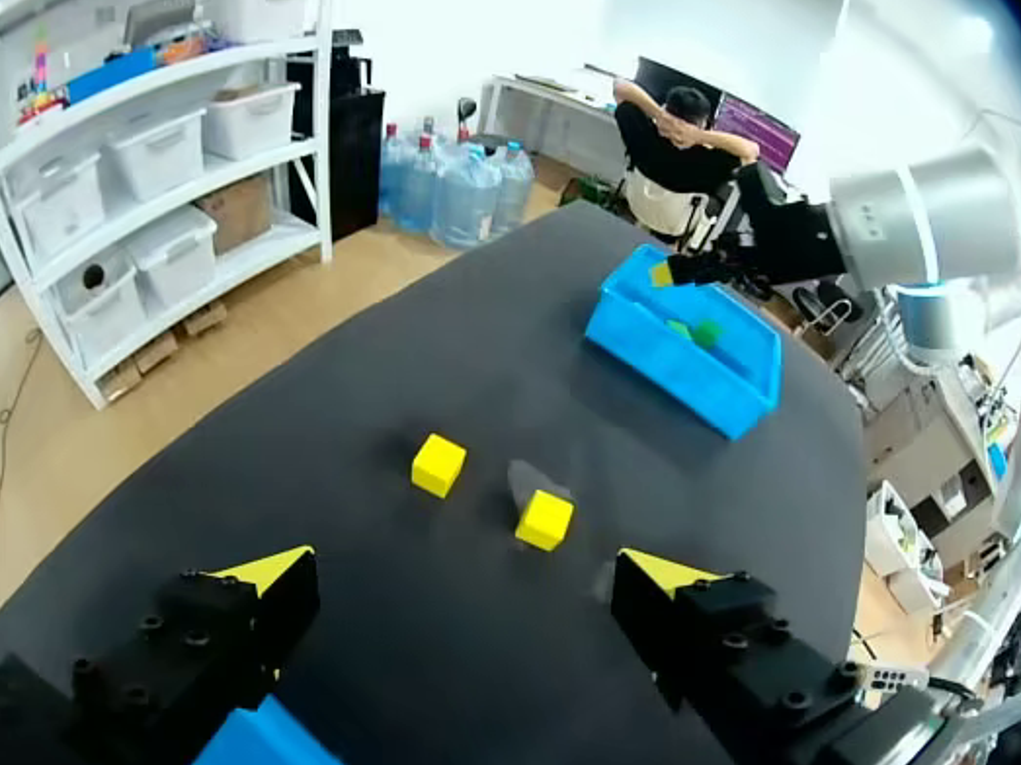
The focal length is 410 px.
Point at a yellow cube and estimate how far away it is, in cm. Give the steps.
Pixel: (547, 514)
Edges: (534, 546), (555, 495)
Apparent size = sqrt((555 - 534)^2 + (546 - 495)^2) = 55 px
Actual size ≈ 4.1 cm
Depth = focal length * actual size / apparent size = 410 * 4.1 / 55 = 30.6 cm
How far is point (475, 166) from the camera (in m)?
1.520
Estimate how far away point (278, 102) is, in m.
0.960
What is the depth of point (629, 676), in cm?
24.3
